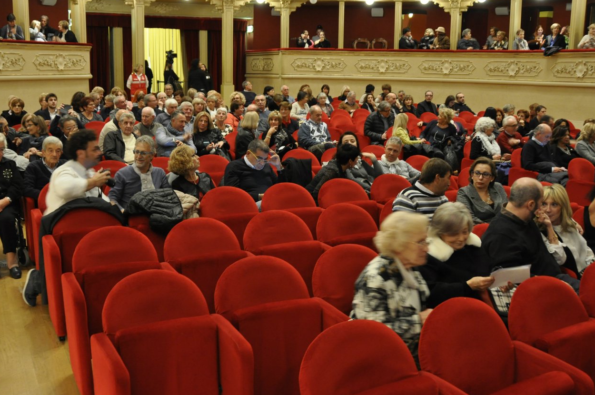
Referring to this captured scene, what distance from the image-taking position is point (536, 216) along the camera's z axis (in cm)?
349

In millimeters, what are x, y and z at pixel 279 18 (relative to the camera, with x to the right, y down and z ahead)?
(-594, -5907, 19396)

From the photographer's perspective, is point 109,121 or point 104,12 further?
point 104,12

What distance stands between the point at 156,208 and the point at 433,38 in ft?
44.7

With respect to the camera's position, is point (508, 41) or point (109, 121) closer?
point (109, 121)

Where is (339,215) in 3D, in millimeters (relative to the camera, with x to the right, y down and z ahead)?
(290, 126, 4094)

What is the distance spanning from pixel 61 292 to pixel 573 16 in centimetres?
1474

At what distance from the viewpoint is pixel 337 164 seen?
17.3 ft

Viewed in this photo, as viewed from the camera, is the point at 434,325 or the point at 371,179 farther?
the point at 371,179

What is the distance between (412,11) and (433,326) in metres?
18.7

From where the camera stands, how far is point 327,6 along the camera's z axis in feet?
64.7

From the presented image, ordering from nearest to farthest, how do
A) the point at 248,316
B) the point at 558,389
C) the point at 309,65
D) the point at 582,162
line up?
the point at 558,389
the point at 248,316
the point at 582,162
the point at 309,65

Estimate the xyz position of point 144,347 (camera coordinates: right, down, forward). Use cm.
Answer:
(-64, 62, 244)

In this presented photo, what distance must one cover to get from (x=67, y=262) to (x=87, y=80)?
438 inches

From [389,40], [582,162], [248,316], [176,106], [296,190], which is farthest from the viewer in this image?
[389,40]

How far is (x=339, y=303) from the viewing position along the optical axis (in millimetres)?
3051

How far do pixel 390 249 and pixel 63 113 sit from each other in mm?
7405

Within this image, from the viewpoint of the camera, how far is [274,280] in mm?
2913

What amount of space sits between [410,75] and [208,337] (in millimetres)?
14045

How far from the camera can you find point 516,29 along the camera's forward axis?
1603cm

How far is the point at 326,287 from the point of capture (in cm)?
304

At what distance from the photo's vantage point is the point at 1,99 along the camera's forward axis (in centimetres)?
1123

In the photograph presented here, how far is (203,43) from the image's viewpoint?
18668 millimetres
